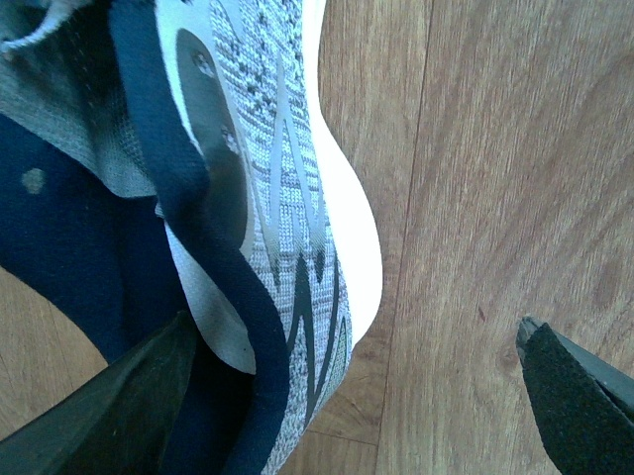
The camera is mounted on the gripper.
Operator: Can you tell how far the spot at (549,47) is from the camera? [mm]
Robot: 141 mm.
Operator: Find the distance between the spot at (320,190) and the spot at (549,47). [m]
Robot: 0.103 m.
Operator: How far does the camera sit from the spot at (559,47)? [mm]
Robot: 140 mm.
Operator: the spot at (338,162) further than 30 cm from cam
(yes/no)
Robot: No.
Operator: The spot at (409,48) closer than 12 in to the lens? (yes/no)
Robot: Yes.
